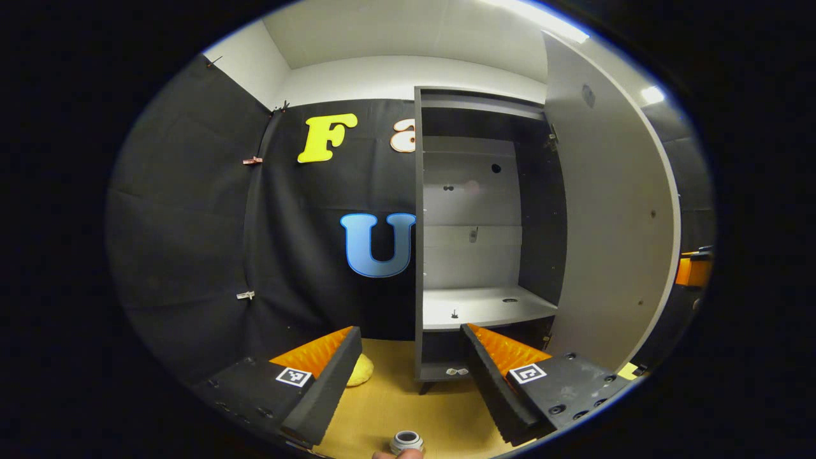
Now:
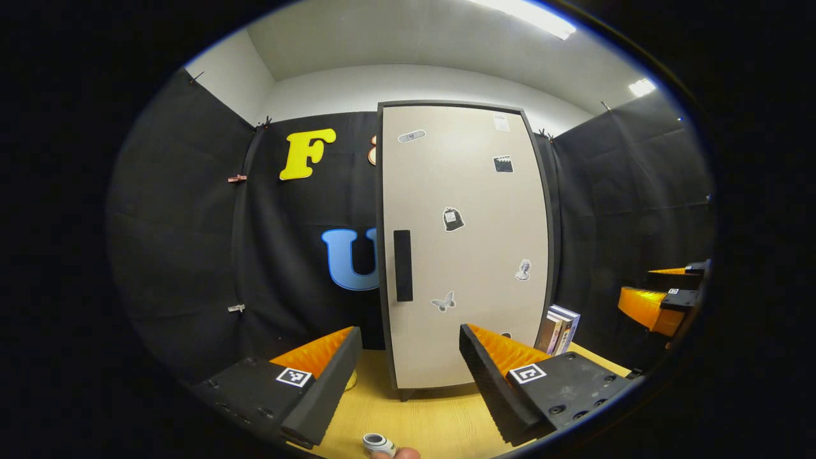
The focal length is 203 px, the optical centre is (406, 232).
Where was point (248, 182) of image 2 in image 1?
[264, 165]
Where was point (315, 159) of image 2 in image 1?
[335, 143]
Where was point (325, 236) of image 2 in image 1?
[344, 220]
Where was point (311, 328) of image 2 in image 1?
[325, 318]
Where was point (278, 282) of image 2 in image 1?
[292, 267]
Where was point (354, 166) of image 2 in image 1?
[376, 151]
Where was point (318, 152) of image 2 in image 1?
[339, 136]
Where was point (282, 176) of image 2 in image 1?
[300, 159]
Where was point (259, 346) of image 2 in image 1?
[268, 336]
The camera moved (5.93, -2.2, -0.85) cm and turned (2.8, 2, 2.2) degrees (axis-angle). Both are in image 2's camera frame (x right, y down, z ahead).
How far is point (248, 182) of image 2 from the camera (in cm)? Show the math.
Same point in image 1: (264, 165)
Lens distortion: too large to triangulate
Depth by eye: about 77.0 cm
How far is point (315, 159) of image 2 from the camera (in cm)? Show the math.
Same point in image 1: (335, 143)
Lens distortion: too large to triangulate
Depth by eye: about 85.6 cm
